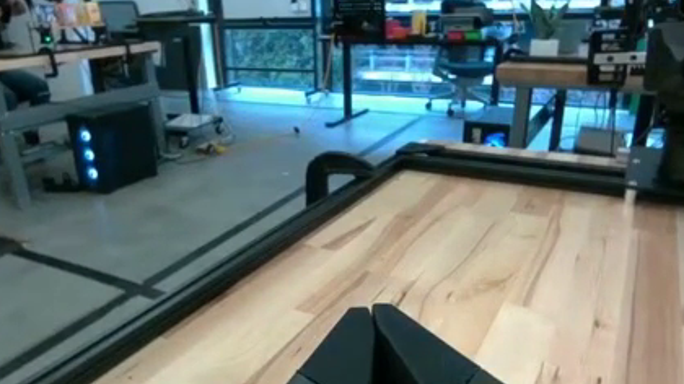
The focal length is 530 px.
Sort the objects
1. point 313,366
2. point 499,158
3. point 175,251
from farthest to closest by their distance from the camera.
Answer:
point 175,251
point 499,158
point 313,366

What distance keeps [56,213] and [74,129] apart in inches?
21.59

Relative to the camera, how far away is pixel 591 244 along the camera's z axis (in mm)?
566

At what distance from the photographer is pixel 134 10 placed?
3.69 meters

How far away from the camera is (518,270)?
0.52m

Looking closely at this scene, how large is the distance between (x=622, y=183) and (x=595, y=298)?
0.975ft

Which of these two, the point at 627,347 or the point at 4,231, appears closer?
the point at 627,347

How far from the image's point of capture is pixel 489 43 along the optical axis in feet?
11.78

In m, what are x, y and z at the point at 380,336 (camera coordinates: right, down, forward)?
(0.006, 0.024, 0.088)

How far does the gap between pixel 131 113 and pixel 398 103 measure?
2.47 meters

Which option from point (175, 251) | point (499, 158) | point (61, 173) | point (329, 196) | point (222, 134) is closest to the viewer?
point (329, 196)

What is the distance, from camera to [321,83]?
16.996ft

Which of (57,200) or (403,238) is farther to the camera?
(57,200)

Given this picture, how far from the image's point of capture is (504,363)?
0.38m

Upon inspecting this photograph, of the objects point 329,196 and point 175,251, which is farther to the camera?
point 175,251

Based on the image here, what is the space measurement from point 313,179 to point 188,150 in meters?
3.52

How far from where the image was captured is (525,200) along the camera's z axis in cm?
69.5

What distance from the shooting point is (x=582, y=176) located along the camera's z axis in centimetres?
73.7

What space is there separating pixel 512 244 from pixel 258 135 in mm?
4024

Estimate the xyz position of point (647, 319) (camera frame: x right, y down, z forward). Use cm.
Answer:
(25.1, 10.6, 43.5)

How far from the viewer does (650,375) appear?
368mm

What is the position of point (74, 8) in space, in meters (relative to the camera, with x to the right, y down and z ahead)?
(-1.569, -1.068, 3.095)

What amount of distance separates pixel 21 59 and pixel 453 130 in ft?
9.37
